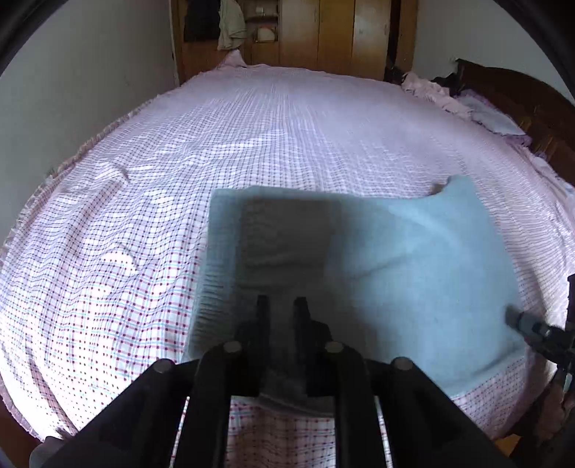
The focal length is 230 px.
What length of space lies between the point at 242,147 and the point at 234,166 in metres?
0.056

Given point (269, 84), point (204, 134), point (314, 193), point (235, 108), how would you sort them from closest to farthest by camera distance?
point (314, 193), point (204, 134), point (235, 108), point (269, 84)

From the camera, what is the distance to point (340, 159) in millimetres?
290

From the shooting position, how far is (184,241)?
18.8 centimetres

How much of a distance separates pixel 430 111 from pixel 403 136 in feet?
1.749

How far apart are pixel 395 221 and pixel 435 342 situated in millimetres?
114

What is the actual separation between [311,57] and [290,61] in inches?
9.39

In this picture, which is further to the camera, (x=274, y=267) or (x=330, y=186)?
(x=330, y=186)

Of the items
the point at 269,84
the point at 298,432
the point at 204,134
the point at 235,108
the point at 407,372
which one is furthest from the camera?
the point at 269,84

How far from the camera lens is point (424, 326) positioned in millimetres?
134

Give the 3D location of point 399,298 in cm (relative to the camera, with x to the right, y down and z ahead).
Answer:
(8.5, 4.7, 14.9)

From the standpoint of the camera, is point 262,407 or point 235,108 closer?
point 262,407

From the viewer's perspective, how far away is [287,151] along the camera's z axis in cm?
29.8

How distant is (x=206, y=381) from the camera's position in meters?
0.056

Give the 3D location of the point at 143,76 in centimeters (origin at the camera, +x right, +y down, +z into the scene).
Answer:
(-146.0, -166.3, 153.6)

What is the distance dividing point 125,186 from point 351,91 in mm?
768

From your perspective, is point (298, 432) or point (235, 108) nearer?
point (298, 432)

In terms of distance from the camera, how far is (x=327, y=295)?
150 mm

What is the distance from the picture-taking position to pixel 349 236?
0.183m

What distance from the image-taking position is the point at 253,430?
90 millimetres

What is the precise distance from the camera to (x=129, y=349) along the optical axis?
0.113 m

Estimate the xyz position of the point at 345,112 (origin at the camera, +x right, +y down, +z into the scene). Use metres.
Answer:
(0.135, -0.279, 0.453)

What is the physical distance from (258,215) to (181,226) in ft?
0.256
